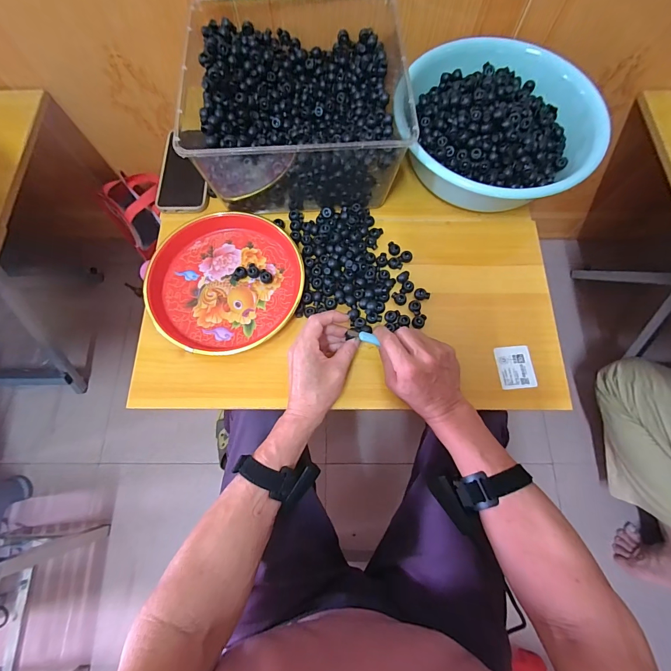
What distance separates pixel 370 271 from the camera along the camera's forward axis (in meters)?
0.491

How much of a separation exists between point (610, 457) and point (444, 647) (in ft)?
2.206

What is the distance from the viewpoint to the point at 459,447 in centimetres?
39.7

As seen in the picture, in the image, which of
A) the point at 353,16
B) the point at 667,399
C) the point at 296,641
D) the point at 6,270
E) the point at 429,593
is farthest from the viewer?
the point at 6,270

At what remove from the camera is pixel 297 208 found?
0.530 metres

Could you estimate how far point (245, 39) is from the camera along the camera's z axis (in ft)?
1.608

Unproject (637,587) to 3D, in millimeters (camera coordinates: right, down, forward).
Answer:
(633, 529, 714)

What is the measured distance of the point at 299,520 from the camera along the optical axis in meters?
0.464

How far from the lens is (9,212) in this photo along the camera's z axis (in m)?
0.540

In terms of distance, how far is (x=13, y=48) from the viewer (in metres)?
0.532

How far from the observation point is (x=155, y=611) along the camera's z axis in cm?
28.5

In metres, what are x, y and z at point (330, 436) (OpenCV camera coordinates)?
(-0.013, 0.261, 0.885)

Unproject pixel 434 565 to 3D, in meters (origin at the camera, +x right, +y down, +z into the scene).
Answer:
(0.130, 0.300, 0.446)

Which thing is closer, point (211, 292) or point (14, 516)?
point (211, 292)

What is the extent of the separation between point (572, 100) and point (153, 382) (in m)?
0.713

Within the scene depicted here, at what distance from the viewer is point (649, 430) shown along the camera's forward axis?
0.667 m

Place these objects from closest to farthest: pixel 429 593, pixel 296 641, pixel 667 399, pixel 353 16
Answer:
1. pixel 296 641
2. pixel 429 593
3. pixel 353 16
4. pixel 667 399

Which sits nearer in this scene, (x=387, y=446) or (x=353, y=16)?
(x=353, y=16)

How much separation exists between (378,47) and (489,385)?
513 millimetres

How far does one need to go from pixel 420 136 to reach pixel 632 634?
58.8cm

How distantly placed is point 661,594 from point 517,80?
988 millimetres

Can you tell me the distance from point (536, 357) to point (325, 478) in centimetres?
58.9
